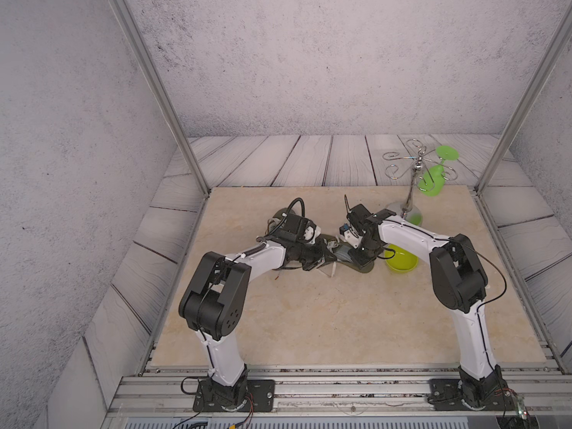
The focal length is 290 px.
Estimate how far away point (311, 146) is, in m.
1.110
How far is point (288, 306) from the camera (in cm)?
90.9
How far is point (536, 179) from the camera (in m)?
0.949
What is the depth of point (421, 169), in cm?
91.4
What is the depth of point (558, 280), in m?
0.863
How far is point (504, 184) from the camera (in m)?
1.118
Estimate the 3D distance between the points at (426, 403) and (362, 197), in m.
0.726
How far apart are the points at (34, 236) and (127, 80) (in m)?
0.483
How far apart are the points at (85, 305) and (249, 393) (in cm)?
43.8
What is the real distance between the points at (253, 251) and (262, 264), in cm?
4.2
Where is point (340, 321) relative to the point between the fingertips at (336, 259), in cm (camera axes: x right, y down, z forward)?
1.0, 17.8, -4.4
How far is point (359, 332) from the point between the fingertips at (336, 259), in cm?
22.3
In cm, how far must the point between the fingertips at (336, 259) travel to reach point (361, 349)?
26.5
